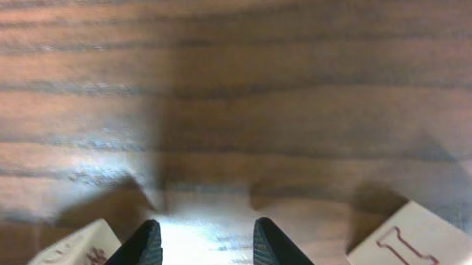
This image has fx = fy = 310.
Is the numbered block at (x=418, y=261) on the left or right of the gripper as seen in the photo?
right
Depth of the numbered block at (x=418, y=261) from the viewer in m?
0.086 meters
